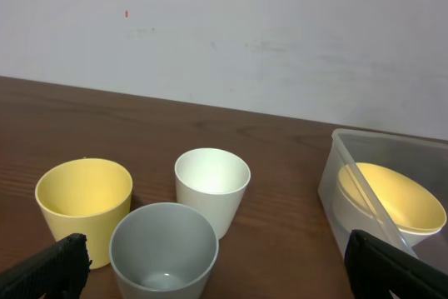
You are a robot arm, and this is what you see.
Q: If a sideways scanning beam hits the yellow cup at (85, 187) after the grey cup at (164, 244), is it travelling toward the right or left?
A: Left
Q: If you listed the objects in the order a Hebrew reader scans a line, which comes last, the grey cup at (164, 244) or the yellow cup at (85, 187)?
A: The yellow cup
